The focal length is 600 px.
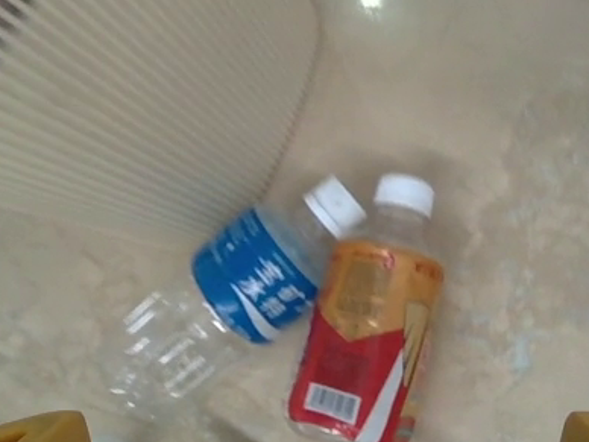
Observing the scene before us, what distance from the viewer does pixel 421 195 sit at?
301mm

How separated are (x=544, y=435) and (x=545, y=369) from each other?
3.0cm

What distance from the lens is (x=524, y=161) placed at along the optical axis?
1.039 feet

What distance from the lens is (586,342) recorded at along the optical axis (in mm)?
281

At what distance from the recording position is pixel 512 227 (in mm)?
310

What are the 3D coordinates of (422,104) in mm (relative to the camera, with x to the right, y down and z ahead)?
(76, -69, 350)

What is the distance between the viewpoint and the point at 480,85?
33.9 cm

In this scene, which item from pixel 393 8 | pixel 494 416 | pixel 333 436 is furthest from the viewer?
pixel 393 8

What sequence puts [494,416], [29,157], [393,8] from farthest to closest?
[393,8] → [494,416] → [29,157]

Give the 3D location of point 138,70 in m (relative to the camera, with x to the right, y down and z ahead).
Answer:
(-0.064, -0.062, 0.249)

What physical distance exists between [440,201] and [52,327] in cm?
27.7

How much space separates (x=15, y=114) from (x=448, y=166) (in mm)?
219

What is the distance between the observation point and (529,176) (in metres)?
0.313

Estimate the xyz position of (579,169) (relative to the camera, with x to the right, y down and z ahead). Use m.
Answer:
(0.148, -0.027, 0.304)

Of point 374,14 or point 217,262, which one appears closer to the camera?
point 217,262

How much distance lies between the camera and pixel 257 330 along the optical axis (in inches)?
11.93

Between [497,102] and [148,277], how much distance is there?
0.798 feet

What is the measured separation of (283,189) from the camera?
0.373 m

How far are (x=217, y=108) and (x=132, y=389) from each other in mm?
187

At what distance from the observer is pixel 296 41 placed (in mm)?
360

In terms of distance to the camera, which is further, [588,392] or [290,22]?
[290,22]

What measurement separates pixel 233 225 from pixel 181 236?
0.155 ft

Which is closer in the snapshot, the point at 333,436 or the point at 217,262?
the point at 333,436
